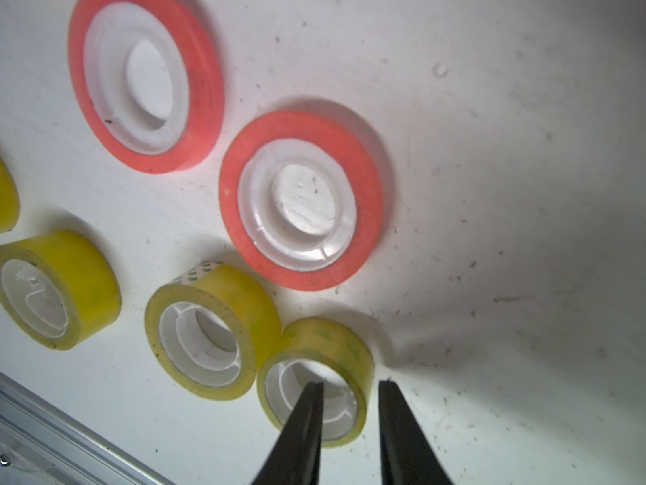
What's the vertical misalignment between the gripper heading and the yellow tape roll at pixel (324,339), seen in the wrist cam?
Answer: Up: 16 mm.
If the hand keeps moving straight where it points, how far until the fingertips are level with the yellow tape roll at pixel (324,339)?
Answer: 9 mm.
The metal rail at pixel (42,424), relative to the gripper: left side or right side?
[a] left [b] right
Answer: [a]
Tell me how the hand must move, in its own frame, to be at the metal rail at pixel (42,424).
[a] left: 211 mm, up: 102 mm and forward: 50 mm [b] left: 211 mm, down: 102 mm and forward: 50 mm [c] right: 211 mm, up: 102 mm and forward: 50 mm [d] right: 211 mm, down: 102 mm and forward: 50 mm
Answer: [b]
